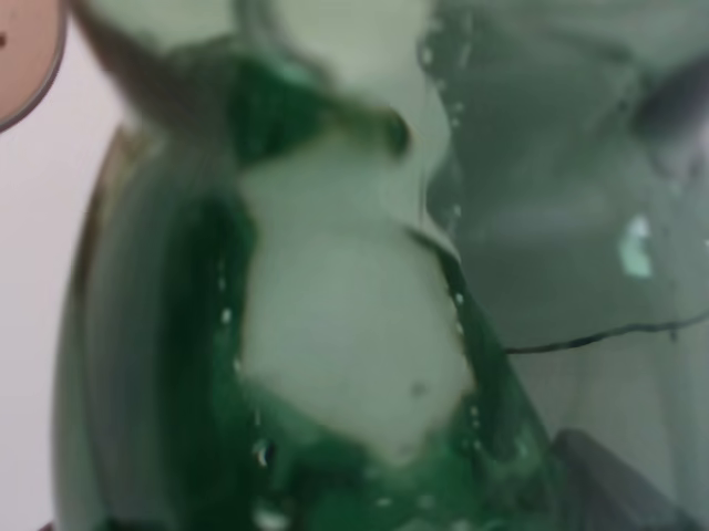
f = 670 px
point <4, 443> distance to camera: 8.4 inches
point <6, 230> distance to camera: 8.9 inches
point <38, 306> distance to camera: 9.0 inches
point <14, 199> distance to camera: 9.0 inches
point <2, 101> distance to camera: 9.0 inches
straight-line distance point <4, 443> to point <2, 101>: 4.4 inches
